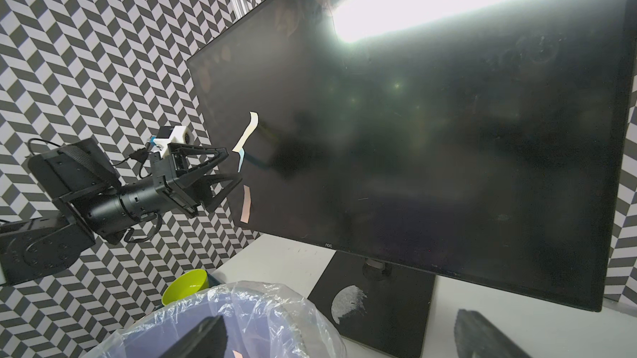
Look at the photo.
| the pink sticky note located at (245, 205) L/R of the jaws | left |
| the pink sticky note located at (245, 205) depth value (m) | 0.510 |
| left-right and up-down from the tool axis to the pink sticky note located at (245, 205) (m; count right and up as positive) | [-0.154, -0.182] |
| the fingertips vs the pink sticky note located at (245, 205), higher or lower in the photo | lower |
